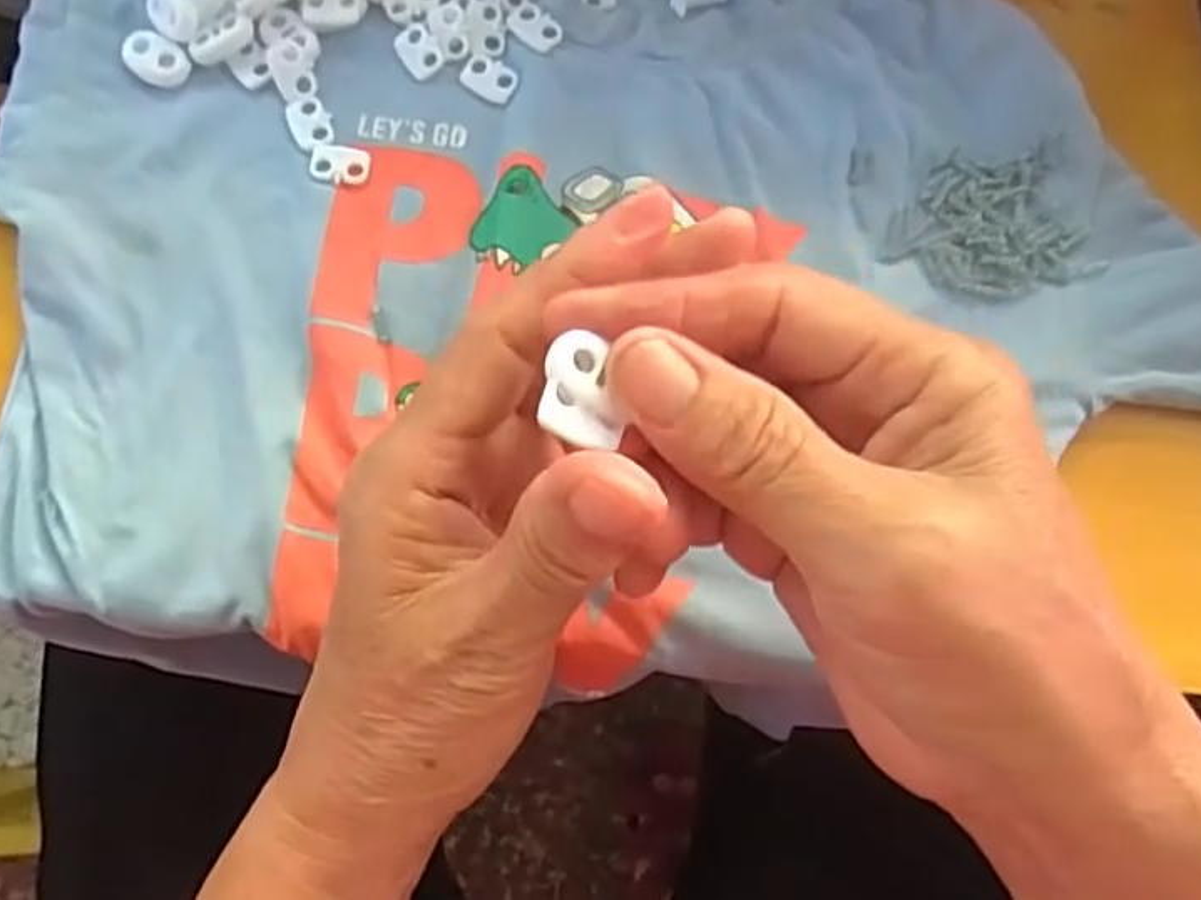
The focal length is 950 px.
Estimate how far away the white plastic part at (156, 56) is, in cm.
30.9
